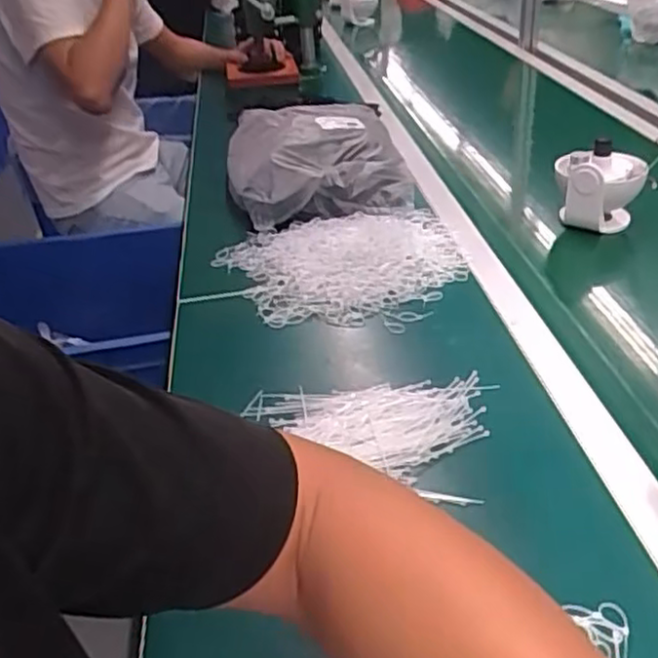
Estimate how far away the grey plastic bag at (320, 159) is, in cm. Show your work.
Endpoints: (228, 188), (403, 159)
Physical span ≈ 27.0 cm
Apparent span = √((403 - 228)² + (188 - 159)²) = 177 px
Focal length ≈ 700 px
Distance from the camera = focal length · physical span / apparent span = 700 · 27.0 / 177 = 106.8 cm
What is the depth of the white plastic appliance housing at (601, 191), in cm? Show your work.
Endpoints: (601, 137), (601, 234)
Physical span ≈ 12.9 cm
Apparent span = 234 - 137 = 97 px
Distance from the camera = focal length · physical span / apparent span = 700 · 12.9 / 97 = 93.1 cm
